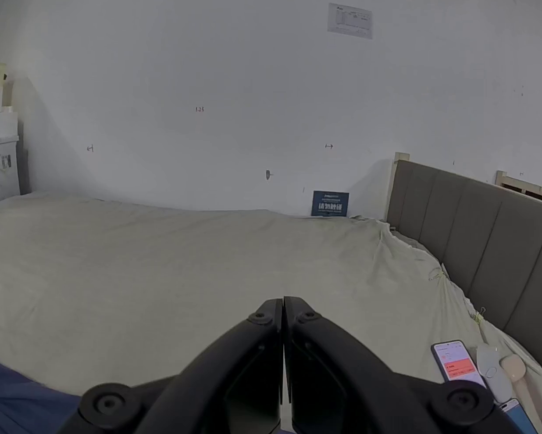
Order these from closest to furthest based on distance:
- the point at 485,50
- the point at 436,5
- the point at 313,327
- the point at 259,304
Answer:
the point at 313,327 → the point at 259,304 → the point at 436,5 → the point at 485,50

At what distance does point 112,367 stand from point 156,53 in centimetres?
123.5

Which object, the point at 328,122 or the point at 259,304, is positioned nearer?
the point at 259,304

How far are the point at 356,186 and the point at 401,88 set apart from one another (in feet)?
1.776

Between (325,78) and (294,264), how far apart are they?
826mm

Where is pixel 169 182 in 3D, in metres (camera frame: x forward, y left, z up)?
(1.149, 0.498, 0.158)

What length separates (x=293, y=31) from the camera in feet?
2.999

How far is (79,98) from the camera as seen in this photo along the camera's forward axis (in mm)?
1001

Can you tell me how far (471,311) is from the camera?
42.9 centimetres

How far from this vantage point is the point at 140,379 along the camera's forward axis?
0.317m

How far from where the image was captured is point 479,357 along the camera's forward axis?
303 millimetres

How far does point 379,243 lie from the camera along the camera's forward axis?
0.819 meters

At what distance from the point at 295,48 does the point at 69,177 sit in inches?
55.79

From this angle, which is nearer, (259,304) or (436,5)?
(259,304)

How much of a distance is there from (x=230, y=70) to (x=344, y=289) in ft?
3.255

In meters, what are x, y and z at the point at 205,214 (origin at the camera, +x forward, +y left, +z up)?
(1.055, 0.281, 0.007)

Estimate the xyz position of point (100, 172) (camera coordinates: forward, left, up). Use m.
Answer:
(1.135, 0.924, 0.217)

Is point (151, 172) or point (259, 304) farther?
point (151, 172)

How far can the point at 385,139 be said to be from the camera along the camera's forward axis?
1.072m

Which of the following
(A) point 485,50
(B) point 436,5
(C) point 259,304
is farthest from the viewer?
(A) point 485,50

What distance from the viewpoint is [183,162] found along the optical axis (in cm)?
111.9

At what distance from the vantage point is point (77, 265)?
1.824 feet

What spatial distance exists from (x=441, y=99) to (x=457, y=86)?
146 mm
